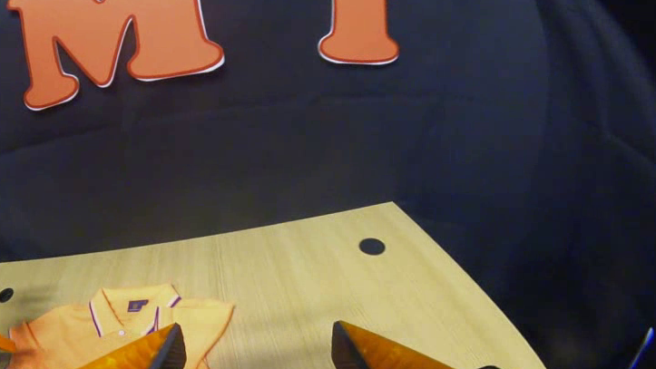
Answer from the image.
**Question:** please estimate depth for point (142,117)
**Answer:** roughly 380 millimeters

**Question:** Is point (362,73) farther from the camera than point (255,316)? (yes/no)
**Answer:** yes

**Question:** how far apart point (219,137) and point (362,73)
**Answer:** roughly 276 millimeters

